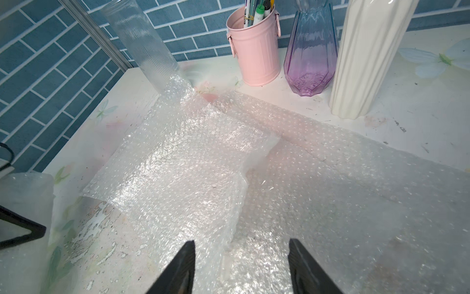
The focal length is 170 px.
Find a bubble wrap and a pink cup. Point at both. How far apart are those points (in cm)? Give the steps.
Bubble wrap: pixel (172, 178), depth ≈ 32.1 cm
Pink cup: pixel (253, 41), depth ≈ 30.2 cm
Gap in the image plane ≈ 28.4 cm
Depth gap = 32.1 − 30.2 = 1.9 cm
Straight-line distance = √(gap in the image plane² + depth gap²) = √(28.4² + 1.9²) = 28.5 cm
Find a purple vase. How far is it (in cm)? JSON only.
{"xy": [312, 49], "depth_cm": 25.7}
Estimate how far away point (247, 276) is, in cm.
20.6
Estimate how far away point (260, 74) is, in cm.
35.9
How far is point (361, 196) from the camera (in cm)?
21.2
